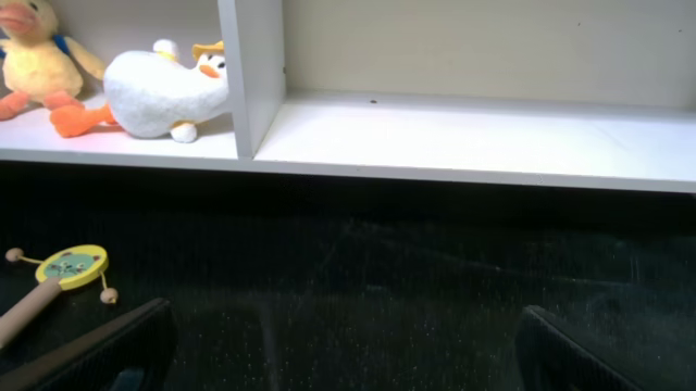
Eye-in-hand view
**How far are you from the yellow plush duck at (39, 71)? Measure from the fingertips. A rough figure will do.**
0.44 m

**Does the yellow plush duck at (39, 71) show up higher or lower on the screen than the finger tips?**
higher

